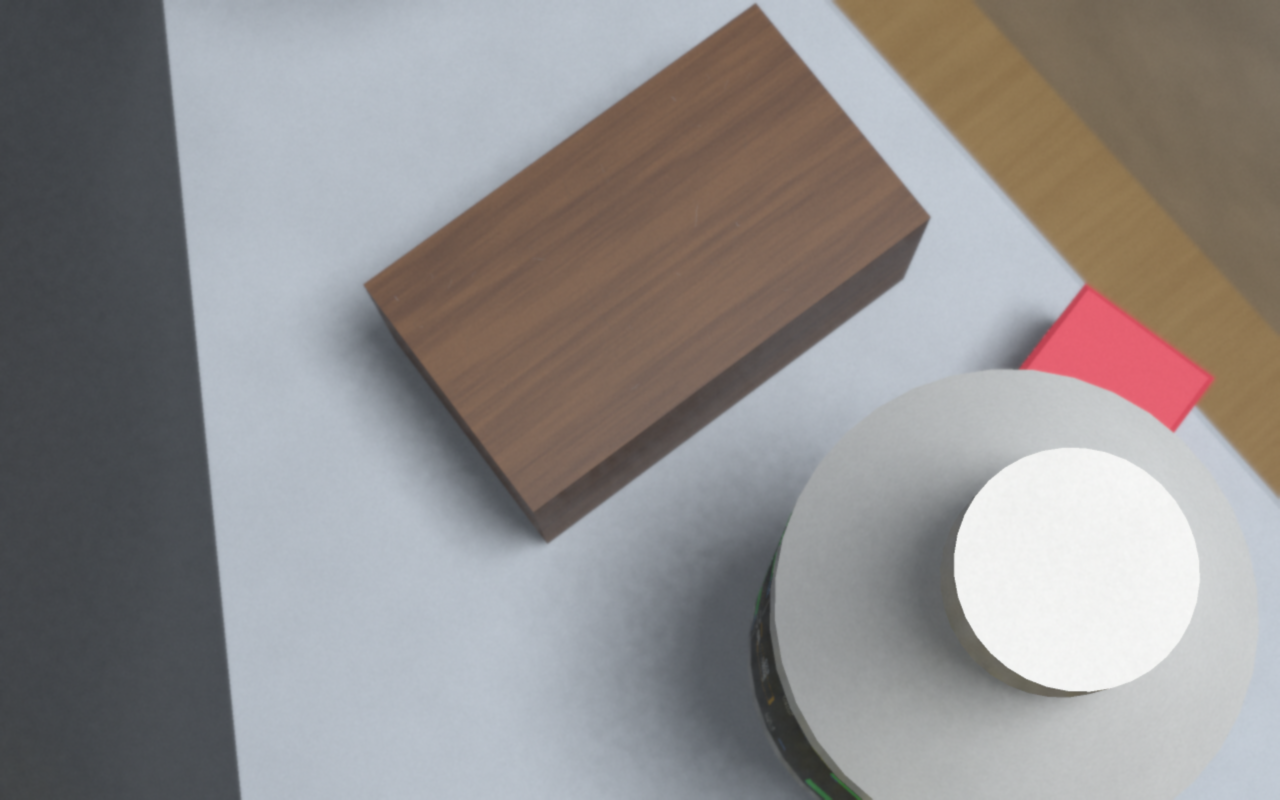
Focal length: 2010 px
pixel [1138, 793] depth estimate - 11 inches
the block @ [651, 271] depth estimate - 14 inches
pixel [685, 731] depth estimate - 15 inches
pixel [567, 466] depth estimate - 14 inches
pixel [108, 2] depth estimate - 14 inches
pixel [121, 247] depth estimate - 14 inches
